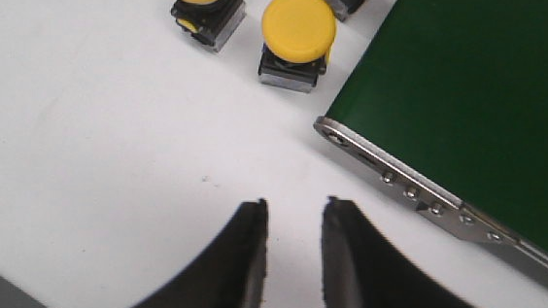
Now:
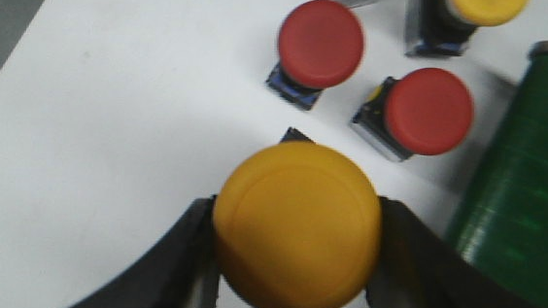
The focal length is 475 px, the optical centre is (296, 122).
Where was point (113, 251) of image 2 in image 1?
[98, 67]
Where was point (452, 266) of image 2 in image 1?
on the gripper
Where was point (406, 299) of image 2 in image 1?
on the gripper
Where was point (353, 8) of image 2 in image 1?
out of view
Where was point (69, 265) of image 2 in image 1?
[59, 74]
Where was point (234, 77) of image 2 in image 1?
out of view
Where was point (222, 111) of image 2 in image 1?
out of view
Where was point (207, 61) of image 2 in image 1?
out of view
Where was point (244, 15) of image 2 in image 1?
out of view
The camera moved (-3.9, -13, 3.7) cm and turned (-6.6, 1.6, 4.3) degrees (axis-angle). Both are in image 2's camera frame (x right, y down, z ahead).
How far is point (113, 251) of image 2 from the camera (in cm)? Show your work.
In image 1: (98, 67)
Lens distortion: small
Corrected for the turn = (98, 67) rotated by (6.6, -1.6, -4.3) degrees = (73, 26)
Disparity in y = 26 − 251 = -225 px
Pixels from centre = 26 − 122 = -96 px
Depth = (focal length × move down − pixels from centre × move ahead) ÷ disparity = (475 × (-13) − (-96) × 3.7) ÷ (-225) = (-6175 − (-355.2)) ÷ (-225) = -5819.8 ÷ (-225) = 25.9 cm
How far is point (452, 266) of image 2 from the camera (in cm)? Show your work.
In image 1: it moves with the camera, so can't triangulate
Depth ≈ 8.8 cm
